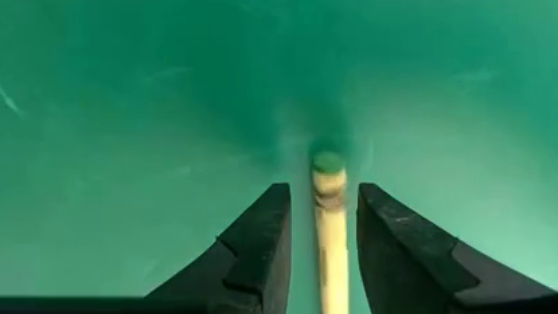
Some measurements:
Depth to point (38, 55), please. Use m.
Approximately 0.10 m.
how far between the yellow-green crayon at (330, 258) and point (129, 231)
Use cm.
Close to 6 cm.
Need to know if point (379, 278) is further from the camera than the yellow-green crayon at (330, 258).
No.
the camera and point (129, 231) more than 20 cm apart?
No.
